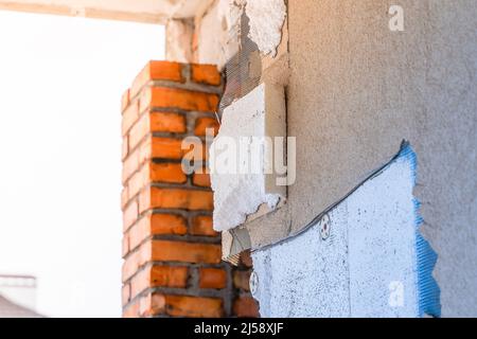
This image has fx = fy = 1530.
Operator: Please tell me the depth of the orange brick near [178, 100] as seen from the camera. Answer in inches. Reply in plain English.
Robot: The orange brick near [178, 100] lies at roughly 188.8 in from the camera.
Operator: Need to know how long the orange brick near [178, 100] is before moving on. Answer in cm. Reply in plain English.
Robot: From one end to the other, the orange brick near [178, 100] is roughly 24.0 cm.
